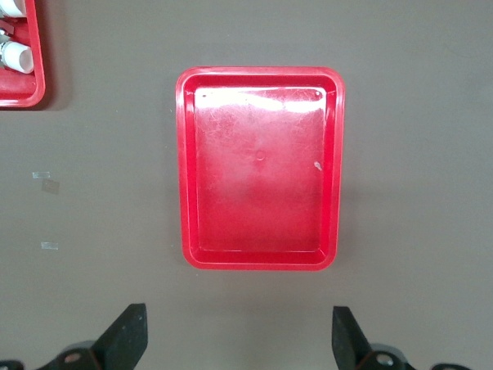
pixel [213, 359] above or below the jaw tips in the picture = Below.
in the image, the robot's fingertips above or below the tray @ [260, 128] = Below.
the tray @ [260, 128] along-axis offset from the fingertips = 382 millimeters.
